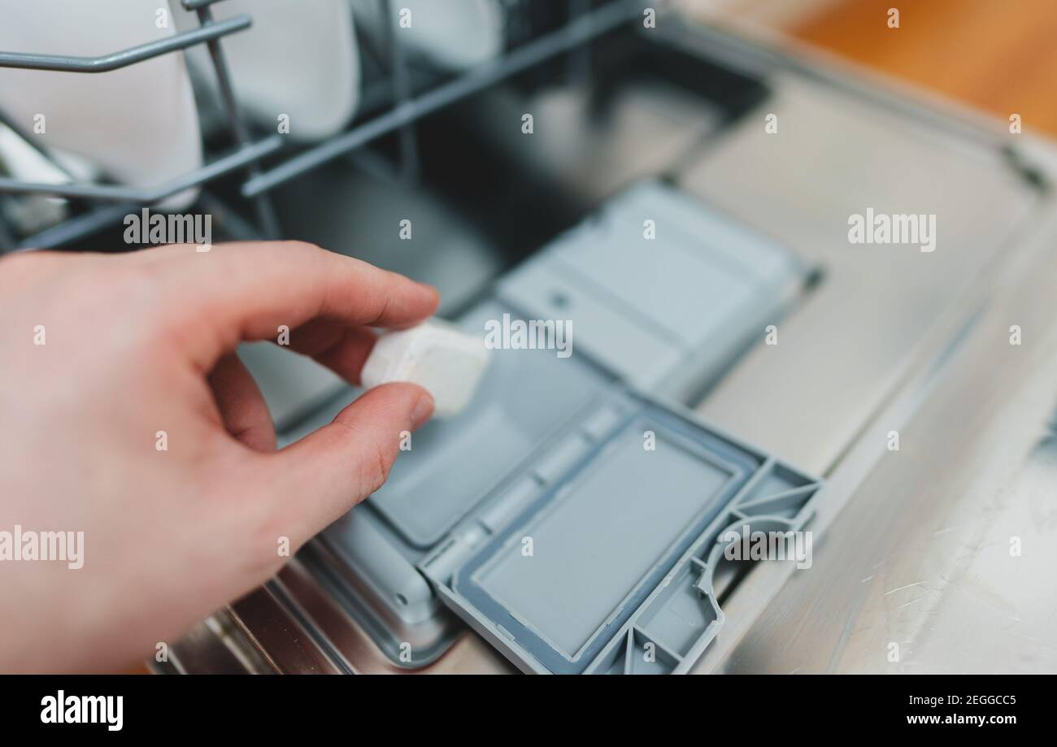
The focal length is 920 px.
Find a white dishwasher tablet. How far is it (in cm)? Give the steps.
Position in the image: (429, 362)
Edges: (369, 355), (483, 370)
Apparent size = √((483 − 369)² + (370 − 355)²) = 115 px
Actual size ≈ 2.9 cm
Distance = focal length × actual size ÷ apparent size = 920 × 2.9 ÷ 115 = 23.2 cm
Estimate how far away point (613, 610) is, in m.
0.212
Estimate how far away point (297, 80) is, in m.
0.260
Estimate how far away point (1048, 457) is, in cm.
24.9
